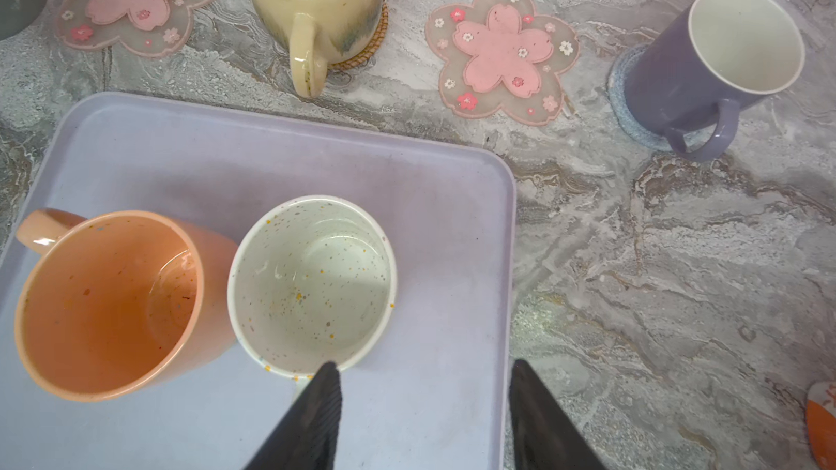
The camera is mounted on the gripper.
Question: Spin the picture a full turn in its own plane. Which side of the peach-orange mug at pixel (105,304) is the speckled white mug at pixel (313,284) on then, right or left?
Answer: right

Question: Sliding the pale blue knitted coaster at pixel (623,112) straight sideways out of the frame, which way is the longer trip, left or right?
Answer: left

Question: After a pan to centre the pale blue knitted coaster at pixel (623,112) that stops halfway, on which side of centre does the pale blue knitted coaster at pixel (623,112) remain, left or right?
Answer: right

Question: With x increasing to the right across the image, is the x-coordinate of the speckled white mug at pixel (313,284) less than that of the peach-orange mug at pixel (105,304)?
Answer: no

